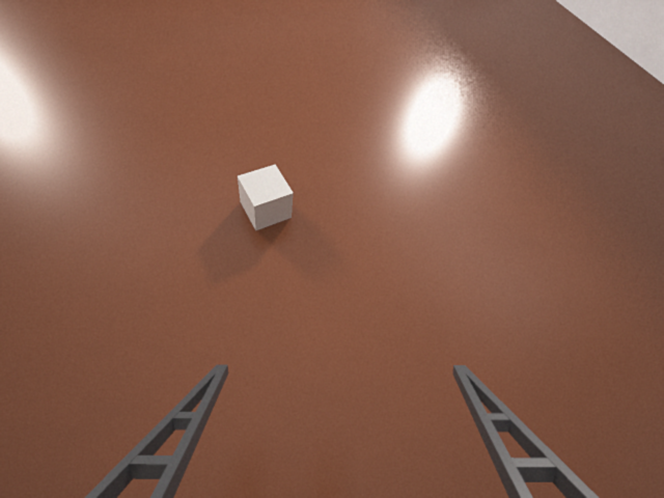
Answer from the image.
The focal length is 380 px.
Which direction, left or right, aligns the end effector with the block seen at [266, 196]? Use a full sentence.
To center on the block seen at [266, 196], the arm must translate left.
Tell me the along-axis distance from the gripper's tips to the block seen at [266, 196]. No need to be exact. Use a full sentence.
Only counting the approach direction, the block seen at [266, 196] is forward of the fingertip plane by 24 centimetres.
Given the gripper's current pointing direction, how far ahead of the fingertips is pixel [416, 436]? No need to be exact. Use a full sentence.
In the gripper's forward direction, the gap from the tips to pixel [416, 436] measures 13 centimetres.
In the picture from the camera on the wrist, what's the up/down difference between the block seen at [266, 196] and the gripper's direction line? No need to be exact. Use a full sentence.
In gripper coordinates, the vertical delta from the gripper's pointing axis to the block seen at [266, 196] is 3 centimetres up.
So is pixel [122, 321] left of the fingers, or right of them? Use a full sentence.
From the hand's current position, pixel [122, 321] is to the left.
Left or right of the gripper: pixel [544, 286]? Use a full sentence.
To grasp pixel [544, 286], the jaws have to slide right.
